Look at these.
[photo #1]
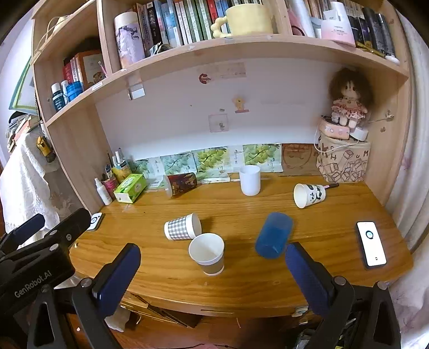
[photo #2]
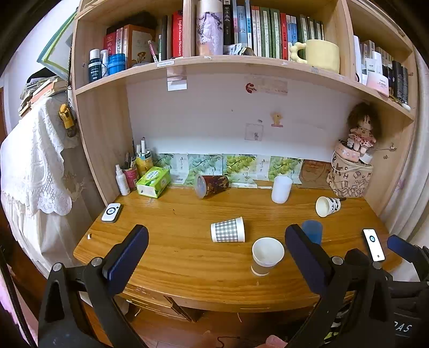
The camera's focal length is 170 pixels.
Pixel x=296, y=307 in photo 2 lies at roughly 0.299 meters from the camera.
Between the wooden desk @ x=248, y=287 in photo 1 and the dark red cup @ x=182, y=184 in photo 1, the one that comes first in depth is the wooden desk.
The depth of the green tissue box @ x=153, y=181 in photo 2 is 0.591 meters.
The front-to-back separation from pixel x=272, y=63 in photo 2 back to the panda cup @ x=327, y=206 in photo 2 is 0.208 meters.
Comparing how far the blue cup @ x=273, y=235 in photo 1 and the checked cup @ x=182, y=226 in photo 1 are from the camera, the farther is the checked cup.
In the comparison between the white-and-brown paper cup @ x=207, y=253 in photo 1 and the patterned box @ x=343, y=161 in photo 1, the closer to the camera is the white-and-brown paper cup.
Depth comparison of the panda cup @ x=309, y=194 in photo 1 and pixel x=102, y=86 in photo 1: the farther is the panda cup @ x=309, y=194 in photo 1.
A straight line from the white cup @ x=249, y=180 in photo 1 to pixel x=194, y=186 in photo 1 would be 0.221 meters long.
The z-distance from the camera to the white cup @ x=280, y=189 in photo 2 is 0.540 meters.
